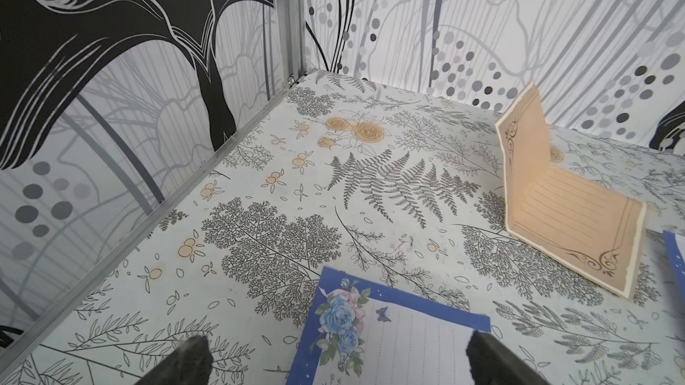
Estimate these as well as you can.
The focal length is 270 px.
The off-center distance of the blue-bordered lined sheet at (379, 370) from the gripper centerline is 3 cm right.
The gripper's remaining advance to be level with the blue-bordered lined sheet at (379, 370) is 4 cm.
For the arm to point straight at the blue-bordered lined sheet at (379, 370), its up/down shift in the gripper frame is 8 cm down.
